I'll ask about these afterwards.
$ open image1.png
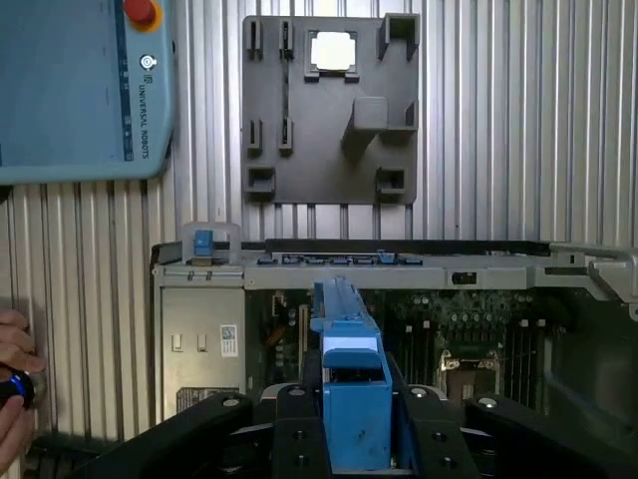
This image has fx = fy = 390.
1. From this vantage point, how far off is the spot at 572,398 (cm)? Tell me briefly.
It's about 41.8 cm away.
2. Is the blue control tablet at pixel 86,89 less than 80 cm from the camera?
Yep.
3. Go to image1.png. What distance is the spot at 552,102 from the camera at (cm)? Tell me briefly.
The depth is 47.3 cm.
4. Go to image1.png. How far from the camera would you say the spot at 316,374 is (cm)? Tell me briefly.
Its depth is about 13.0 cm.
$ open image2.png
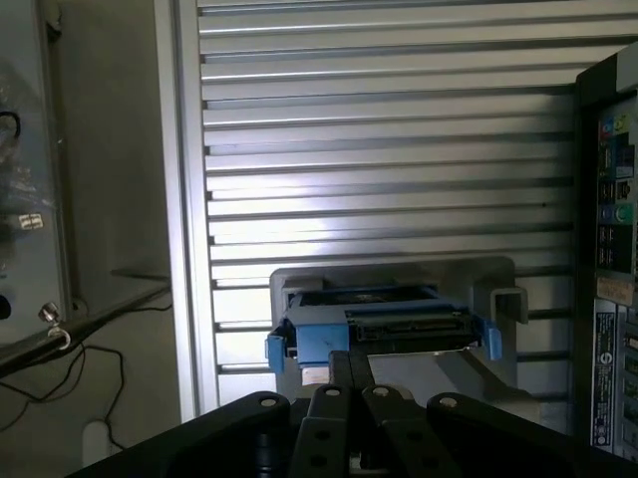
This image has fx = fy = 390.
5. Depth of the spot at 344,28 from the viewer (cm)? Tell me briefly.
34.0 cm or so.
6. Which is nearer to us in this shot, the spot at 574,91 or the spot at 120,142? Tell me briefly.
That's the spot at 574,91.
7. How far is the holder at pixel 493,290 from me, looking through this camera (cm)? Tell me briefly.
Depth: 31.2 cm.
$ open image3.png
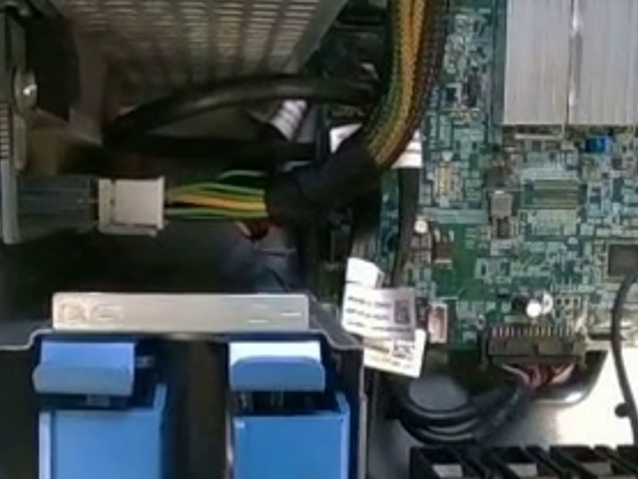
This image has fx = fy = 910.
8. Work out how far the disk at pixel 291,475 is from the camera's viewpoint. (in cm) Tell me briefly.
Approximately 15.9 cm.
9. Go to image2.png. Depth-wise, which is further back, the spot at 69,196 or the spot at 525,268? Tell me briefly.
The spot at 69,196 is farther.
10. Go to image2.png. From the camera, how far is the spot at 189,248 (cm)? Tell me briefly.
It's about 36.1 cm away.
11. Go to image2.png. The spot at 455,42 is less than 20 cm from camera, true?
Nope.
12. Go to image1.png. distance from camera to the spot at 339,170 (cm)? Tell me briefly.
The depth is 46.7 cm.
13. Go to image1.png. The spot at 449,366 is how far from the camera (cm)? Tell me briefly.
Roughly 46.1 cm from the viewpoint.
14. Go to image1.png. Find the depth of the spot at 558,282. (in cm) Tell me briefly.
32.6 cm from the camera.
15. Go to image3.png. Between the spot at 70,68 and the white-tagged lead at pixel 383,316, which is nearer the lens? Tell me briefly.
the spot at 70,68
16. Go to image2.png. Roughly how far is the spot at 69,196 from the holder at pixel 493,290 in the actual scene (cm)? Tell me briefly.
125.5 cm or so.
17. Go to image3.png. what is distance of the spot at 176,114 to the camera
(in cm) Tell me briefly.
Estimated at 21.4 cm.
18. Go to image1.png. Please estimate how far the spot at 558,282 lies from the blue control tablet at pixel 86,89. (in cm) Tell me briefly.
It's about 51.0 cm.
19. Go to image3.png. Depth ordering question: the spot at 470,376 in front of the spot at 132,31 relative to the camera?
Nope.
